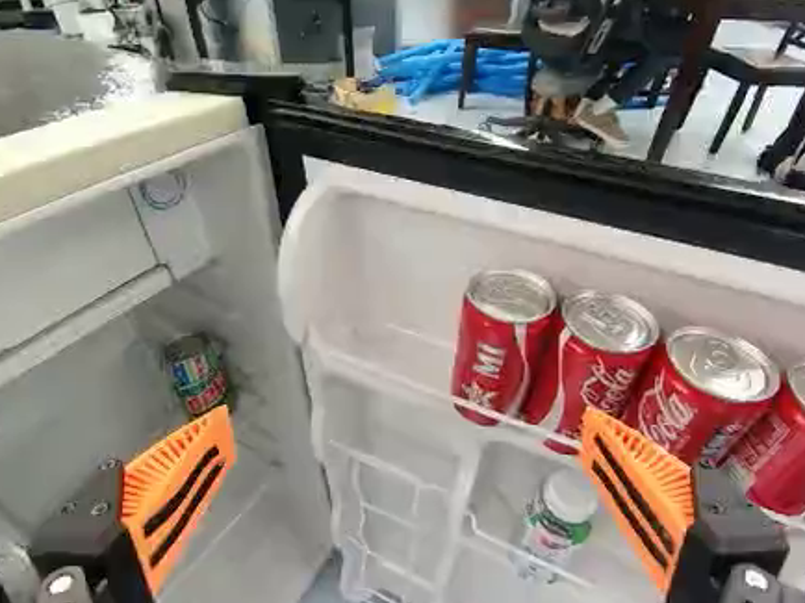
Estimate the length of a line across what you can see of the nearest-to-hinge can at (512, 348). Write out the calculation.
Actual span ≈ 5.4 cm
Edges: (456, 341), (544, 353)
Span in pixels = √((544 - 456)² + (353 - 341)²) = 89 px
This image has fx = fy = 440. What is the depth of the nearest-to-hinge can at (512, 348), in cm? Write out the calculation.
Depth = focal length · actual span / span in pixels = 440 · 5.4 / 89 = 26.7 cm
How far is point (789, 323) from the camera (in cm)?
23.7
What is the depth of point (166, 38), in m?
2.649
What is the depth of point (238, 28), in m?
2.952
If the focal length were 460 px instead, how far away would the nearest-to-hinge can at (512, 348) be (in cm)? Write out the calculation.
Depth = focal length · actual span / span in pixels = 460 · 5.4 / 89 = 27.9 cm
